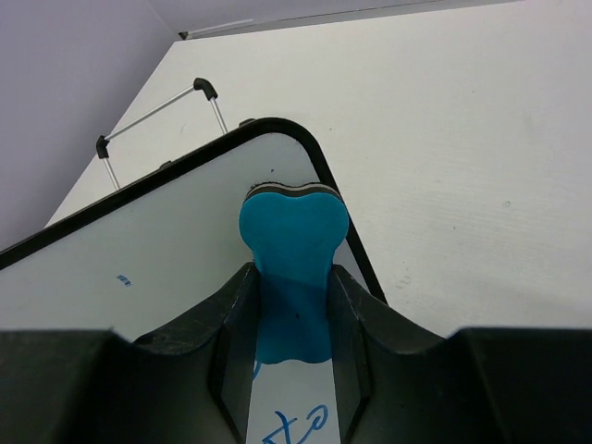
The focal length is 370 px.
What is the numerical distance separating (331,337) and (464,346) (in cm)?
10.4

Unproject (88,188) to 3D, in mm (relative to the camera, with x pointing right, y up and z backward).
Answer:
(-328, 52, -576)

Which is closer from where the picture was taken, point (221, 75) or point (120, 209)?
point (120, 209)

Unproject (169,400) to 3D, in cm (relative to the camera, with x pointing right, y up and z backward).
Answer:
(-1.9, -2.7, -5.5)

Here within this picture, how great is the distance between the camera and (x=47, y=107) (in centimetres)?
59.2

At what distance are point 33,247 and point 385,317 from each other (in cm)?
13.9

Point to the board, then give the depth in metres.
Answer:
(139, 250), 0.149 metres

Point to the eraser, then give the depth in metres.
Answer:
(291, 268), 0.131 metres

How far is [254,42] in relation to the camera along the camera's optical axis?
0.55 metres

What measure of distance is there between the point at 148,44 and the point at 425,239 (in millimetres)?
670

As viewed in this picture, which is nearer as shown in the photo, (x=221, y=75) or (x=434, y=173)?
(x=434, y=173)

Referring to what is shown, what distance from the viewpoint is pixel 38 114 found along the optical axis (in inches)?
23.01

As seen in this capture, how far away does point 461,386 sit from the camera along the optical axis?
0.04 metres

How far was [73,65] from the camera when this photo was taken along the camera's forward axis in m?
0.61

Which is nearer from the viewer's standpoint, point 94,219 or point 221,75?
point 94,219

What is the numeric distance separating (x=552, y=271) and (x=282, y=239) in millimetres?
194

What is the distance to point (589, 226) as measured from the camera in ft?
0.74

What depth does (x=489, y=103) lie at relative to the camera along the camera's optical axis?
0.30 m

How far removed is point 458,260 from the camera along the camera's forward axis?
25.5cm
